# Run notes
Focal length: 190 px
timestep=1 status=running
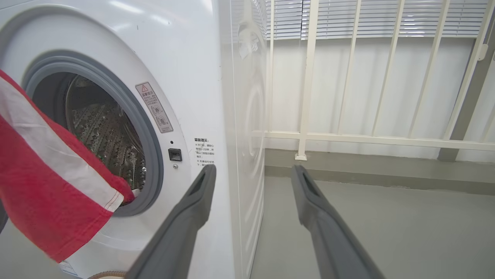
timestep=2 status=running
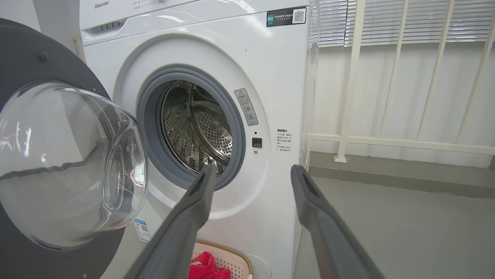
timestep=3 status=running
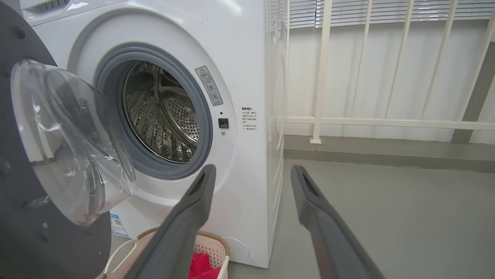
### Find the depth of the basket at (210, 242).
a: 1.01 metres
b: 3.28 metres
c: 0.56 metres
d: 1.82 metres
c

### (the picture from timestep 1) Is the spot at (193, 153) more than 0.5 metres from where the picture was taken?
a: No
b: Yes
a

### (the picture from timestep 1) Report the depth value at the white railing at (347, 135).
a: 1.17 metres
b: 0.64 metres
a

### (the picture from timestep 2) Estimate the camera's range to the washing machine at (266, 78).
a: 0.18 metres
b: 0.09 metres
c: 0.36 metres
c

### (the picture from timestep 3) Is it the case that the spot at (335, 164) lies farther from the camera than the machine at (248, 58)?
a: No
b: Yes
b

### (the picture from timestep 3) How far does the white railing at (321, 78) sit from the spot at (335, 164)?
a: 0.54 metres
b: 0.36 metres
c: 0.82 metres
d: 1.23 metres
a

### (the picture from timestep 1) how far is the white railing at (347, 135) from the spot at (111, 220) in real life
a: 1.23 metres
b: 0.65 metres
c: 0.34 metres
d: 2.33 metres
a

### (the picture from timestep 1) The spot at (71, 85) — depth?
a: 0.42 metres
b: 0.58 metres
a

